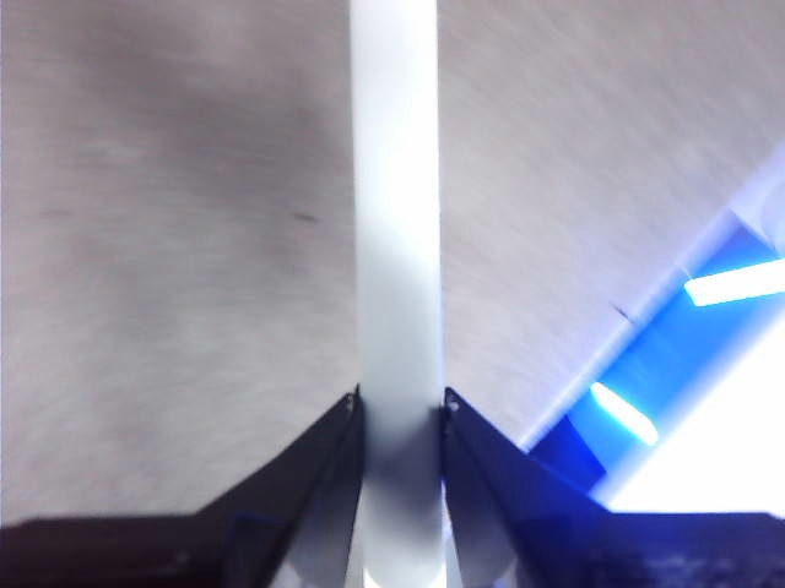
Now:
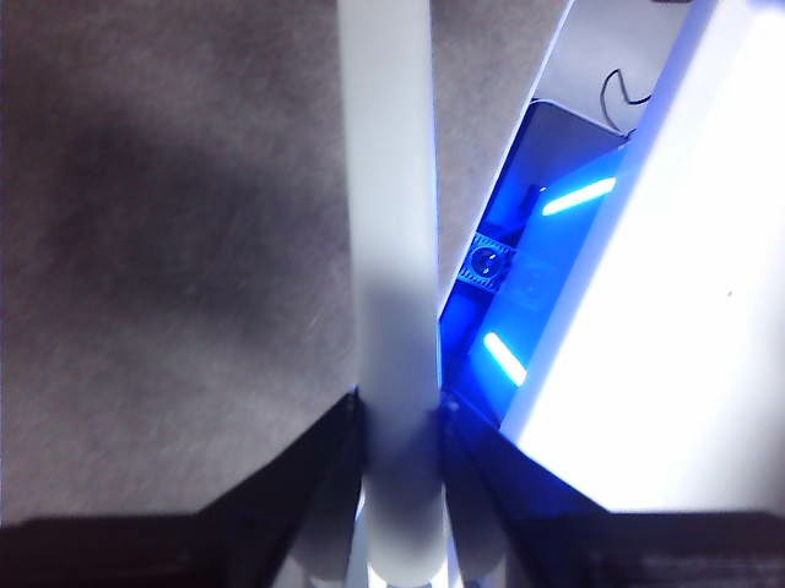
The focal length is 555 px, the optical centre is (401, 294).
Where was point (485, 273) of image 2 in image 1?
hidden
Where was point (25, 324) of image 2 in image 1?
hidden
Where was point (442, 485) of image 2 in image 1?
moved
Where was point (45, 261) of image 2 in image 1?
hidden
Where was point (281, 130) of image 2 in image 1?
[615, 89]
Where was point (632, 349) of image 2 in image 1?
out of view
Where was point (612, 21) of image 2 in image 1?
out of view
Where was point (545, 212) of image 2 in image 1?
[688, 299]
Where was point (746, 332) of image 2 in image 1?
out of view
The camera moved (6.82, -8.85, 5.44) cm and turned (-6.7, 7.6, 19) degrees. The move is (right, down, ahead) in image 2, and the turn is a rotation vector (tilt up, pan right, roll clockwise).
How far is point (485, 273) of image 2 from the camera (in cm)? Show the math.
In image 1: hidden, so can't triangulate
Estimated depth: about 84.2 cm
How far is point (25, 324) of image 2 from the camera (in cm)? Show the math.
In image 1: hidden, so can't triangulate
Estimated depth: about 20.0 cm
